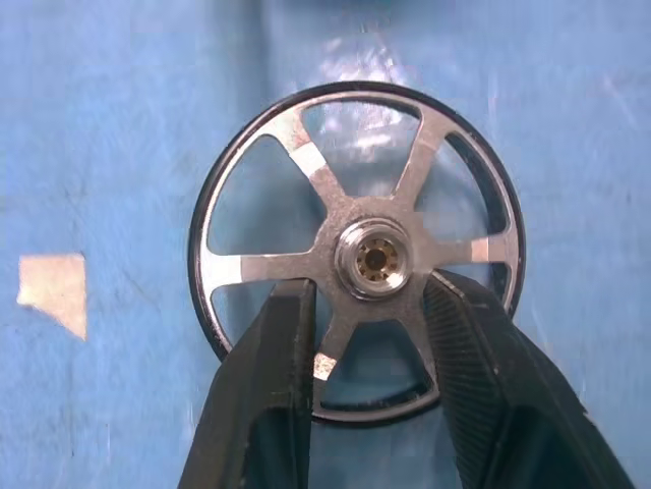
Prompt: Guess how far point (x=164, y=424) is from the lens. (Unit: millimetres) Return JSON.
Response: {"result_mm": 126}

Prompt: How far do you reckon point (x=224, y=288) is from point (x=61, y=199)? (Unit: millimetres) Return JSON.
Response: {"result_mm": 79}

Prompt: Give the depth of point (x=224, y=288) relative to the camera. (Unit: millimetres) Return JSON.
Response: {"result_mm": 113}

